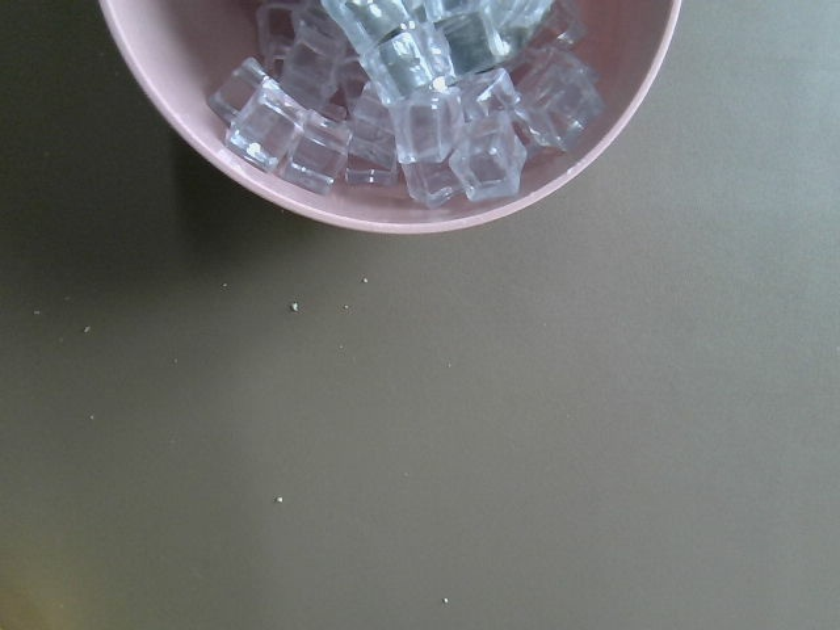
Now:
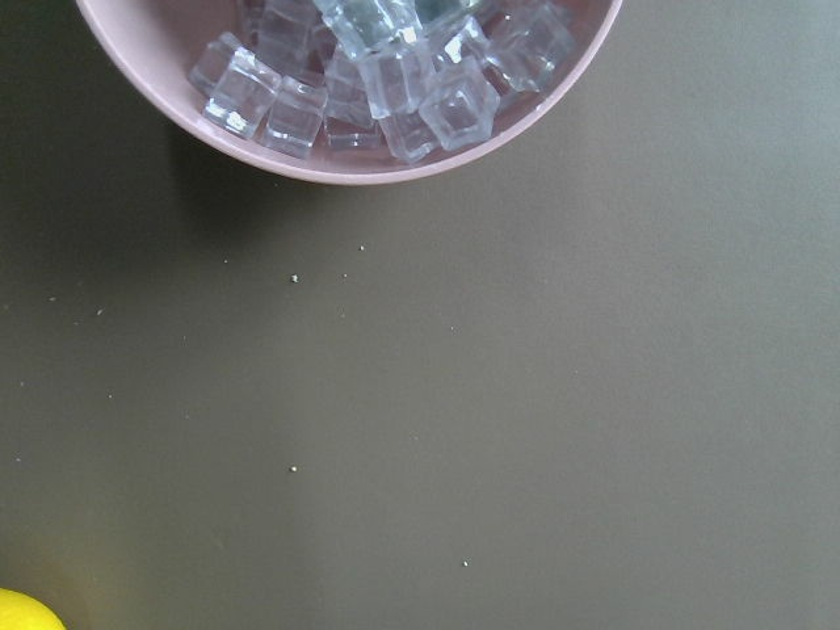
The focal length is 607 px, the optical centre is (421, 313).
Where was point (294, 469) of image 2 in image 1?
[280, 499]
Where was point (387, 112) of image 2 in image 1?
[413, 157]
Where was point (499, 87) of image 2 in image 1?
[523, 138]
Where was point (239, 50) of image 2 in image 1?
[266, 81]
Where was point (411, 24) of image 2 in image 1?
[446, 73]
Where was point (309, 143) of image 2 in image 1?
[329, 179]
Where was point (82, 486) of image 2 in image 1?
[54, 509]
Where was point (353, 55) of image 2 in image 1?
[387, 101]
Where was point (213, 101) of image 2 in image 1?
[238, 133]
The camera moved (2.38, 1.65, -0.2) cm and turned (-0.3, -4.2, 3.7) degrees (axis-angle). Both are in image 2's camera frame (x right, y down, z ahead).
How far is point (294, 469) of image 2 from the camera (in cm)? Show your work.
In image 1: (280, 499)
Lens distortion: small
Corrected for the turn = (280, 499) rotated by (0.3, 4.2, -3.7) degrees = (338, 500)
Disparity in x = 338 - 294 = 44 px
Pixels from centre = 338 - 421 = -83 px
Depth = (focal length * move right - pixels from centre * move ahead) / disparity = (607 * 2.38 - (-83) * (-0.2)) / 44 = (1444.66 - 16.6) / 44 = 1428.06 / 44 = 32.5 cm
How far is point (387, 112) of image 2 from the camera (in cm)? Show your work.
In image 1: (413, 157)
Lens distortion: small
Corrected for the turn = (413, 157) rotated by (0.3, 4.2, -3.7) degrees = (447, 153)
Disparity in x = 447 - 387 = 60 px
Pixels from centre = 447 - 421 = 26 px
Depth = (focal length * move right - pixels from centre * move ahead) / disparity = (607 * 2.38 - 26 * (-0.2)) / 60 = (1444.66 - (-5.2)) / 60 = 1449.86 / 60 = 24.2 cm
